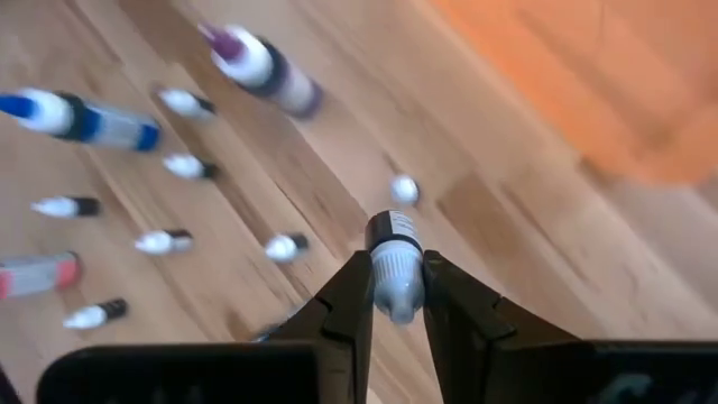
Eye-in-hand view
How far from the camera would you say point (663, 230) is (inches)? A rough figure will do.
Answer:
approximately 9 inches
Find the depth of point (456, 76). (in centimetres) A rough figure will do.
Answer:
approximately 27 centimetres
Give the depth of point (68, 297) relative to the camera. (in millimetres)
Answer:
approximately 357 millimetres
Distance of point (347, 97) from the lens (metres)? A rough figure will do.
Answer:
approximately 0.29 metres
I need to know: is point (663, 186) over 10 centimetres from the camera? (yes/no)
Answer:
yes
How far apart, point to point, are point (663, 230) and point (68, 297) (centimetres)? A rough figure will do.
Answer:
approximately 51 centimetres
